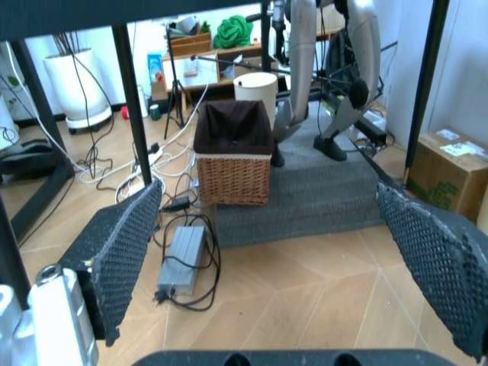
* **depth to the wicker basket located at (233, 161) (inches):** 38.8
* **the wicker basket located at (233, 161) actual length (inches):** 11.5
